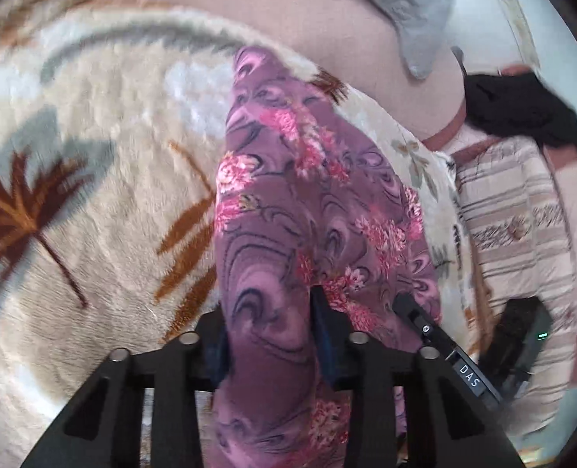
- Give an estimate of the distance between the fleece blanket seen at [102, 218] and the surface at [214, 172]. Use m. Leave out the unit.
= 0.069
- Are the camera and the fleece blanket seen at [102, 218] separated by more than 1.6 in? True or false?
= True
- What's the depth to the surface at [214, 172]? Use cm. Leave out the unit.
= 13.2
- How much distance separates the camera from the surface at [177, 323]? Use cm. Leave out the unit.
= 9.9
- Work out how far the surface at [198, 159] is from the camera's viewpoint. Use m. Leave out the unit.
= 0.126
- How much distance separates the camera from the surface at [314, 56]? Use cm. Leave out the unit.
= 28.6
